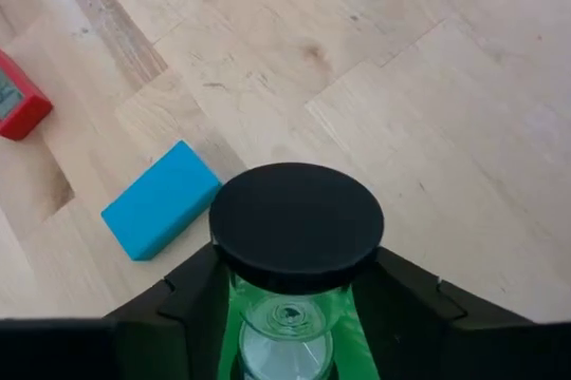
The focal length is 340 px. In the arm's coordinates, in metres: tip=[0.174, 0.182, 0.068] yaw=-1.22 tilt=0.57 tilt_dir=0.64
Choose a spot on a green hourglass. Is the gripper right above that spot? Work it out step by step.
Green hourglass: pixel (293, 316)
Spot straight below the gripper: (288, 249)
Error right in the image ≈ 0.002 m
Error up in the image ≈ -0.017 m
Image right, in the arm's axes = (cos(yaw), sin(yaw)) = (cos(-1.22), sin(-1.22)) = (0.344, -0.939)
Image up, in the arm's axes = (-sin(yaw), cos(yaw)) = (0.939, 0.344)
Move = error right × image right + error up × image up = 0.002 × (0.344, -0.939) + (-0.017) × (0.939, 0.344) = (-0.015, -0.008) m
Target = tip + move = (0.174, 0.182) + (-0.015, -0.008) = (0.159, 0.174) m
Length of the move = √((-0.015)² + (-0.008)²) = 0.017 m
Lined up (within 0.02 m)? 0.017 < 0.02, so yes
